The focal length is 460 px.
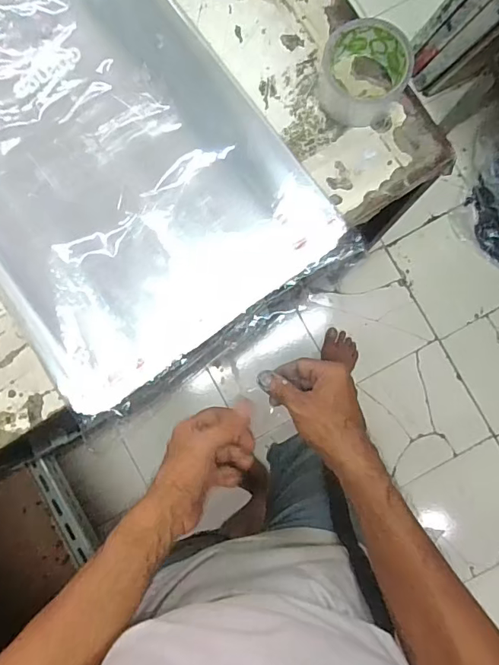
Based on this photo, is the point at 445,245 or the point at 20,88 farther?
the point at 445,245

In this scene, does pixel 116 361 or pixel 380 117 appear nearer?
pixel 116 361

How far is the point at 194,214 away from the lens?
466mm

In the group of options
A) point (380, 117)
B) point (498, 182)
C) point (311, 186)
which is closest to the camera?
point (311, 186)

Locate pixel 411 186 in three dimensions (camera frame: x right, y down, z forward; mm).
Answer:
(176, -159, 504)

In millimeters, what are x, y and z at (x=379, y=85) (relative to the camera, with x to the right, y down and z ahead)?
(143, -271, 508)

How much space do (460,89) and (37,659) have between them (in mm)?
1351

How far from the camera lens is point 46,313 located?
0.44 meters

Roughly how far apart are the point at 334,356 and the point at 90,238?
0.88 metres

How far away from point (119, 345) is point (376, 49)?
41.6 cm

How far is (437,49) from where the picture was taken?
112.6cm

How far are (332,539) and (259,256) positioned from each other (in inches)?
12.80

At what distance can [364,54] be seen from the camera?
0.51 metres

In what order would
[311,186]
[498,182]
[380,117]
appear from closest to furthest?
[311,186], [380,117], [498,182]

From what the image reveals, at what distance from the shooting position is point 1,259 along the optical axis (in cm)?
44.4

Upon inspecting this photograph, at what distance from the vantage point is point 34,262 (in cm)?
44.2

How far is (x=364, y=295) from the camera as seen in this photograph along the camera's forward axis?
1.28 meters

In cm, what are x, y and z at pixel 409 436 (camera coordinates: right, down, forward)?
(42.9, 27.8, 124.0)

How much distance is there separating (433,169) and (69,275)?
39.7 cm

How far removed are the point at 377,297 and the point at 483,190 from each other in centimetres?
38.5

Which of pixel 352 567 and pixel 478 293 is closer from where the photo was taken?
pixel 352 567

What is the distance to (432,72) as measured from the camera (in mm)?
1187

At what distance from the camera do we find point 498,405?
1.23 metres
